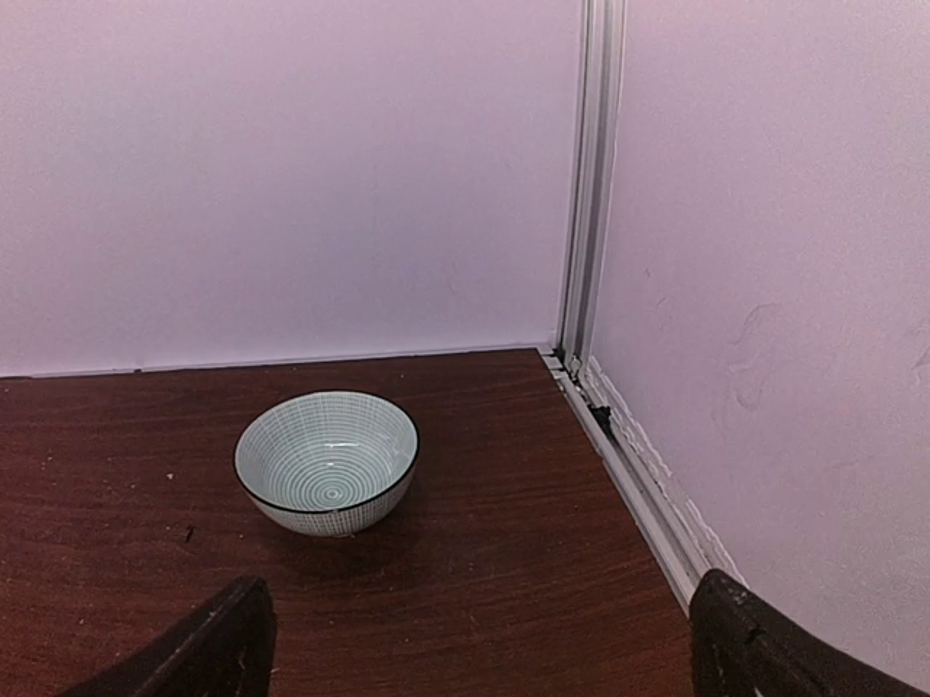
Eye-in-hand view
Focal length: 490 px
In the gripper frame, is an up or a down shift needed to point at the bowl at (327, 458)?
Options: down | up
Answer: down
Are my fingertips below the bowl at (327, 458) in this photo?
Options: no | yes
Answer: yes
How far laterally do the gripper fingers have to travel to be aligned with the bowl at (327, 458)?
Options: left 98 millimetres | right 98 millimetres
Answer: left 98 millimetres
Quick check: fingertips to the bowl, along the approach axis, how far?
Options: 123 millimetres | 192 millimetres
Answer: 192 millimetres
